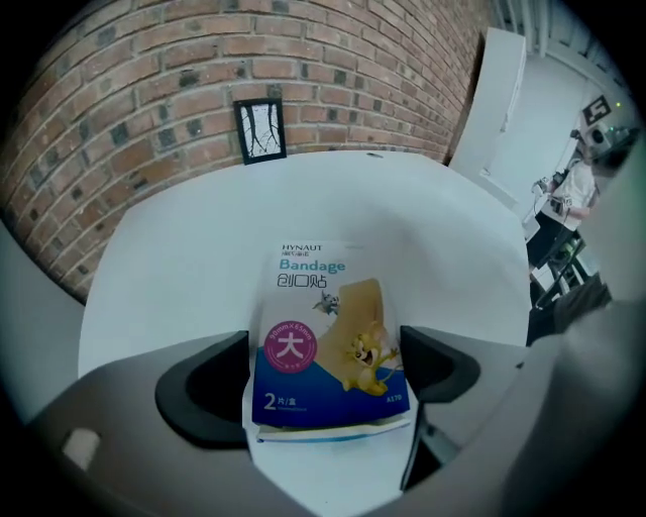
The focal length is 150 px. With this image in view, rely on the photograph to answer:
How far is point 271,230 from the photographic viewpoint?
17.0cm

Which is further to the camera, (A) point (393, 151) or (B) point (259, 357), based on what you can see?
(A) point (393, 151)

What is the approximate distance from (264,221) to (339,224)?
9.3 cm

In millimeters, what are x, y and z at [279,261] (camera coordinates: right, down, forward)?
(-36, 3, 116)

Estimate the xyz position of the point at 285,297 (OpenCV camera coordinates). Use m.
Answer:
(-0.027, 0.027, 0.099)

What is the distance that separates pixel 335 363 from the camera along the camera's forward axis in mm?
75

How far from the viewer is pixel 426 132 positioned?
61.7 centimetres

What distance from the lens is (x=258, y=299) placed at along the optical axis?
0.381 ft

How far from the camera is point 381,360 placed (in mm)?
76

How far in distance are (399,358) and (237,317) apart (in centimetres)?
11.6

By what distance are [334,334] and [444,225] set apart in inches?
9.87

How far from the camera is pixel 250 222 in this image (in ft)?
0.581

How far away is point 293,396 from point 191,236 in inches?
8.02

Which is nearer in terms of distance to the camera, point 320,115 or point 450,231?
point 450,231

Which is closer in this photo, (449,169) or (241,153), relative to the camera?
(241,153)

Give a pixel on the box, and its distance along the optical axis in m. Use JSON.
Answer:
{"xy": [328, 332], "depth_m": 0.086}

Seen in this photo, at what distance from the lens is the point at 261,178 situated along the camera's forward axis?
267mm

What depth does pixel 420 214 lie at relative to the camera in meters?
0.225
